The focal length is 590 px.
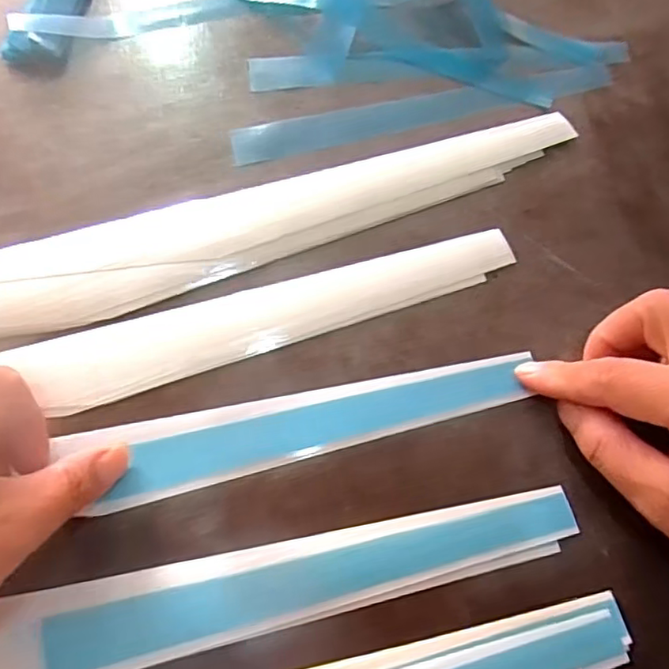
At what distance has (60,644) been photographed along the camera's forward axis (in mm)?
224

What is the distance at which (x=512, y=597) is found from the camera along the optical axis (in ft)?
0.785

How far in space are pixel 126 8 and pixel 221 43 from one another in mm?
60

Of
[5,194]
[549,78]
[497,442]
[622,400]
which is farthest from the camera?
[549,78]

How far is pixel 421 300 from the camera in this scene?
0.912ft

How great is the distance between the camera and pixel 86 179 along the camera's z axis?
296 mm

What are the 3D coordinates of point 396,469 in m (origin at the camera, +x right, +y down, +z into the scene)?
(0.027, 0.058, 0.256)

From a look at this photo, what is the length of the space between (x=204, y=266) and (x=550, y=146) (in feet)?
0.626

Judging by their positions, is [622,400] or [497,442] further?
[497,442]

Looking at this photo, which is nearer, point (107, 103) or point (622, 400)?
point (622, 400)

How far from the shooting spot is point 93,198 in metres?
0.291

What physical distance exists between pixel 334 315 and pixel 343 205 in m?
0.056

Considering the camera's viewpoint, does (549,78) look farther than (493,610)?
Yes

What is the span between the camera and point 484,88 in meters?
0.322

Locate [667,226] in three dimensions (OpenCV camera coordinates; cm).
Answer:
(16.9, -5.5, 30.1)

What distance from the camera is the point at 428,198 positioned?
29.3cm

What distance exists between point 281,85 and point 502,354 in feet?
0.610

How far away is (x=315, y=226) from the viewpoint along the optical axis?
0.938ft

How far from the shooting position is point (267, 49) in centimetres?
32.7

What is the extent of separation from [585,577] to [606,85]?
25.3 cm

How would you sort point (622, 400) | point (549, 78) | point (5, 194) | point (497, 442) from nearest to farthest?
1. point (622, 400)
2. point (497, 442)
3. point (5, 194)
4. point (549, 78)

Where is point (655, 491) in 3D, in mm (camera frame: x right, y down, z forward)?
(119, 58, 219)

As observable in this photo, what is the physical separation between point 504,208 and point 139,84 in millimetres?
203
